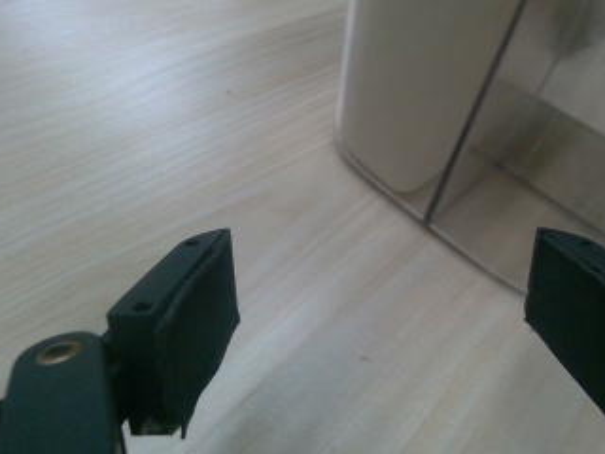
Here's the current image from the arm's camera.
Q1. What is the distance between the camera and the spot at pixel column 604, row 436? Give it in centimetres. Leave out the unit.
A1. 13.3

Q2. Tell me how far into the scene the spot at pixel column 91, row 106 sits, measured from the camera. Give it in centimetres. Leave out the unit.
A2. 22.2

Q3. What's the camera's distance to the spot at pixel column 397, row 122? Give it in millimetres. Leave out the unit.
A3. 166

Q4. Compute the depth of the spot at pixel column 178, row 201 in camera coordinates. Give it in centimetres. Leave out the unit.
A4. 18.7

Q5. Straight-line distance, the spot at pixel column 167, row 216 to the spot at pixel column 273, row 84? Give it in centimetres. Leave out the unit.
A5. 10.9

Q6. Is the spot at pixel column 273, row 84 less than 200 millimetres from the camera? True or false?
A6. false

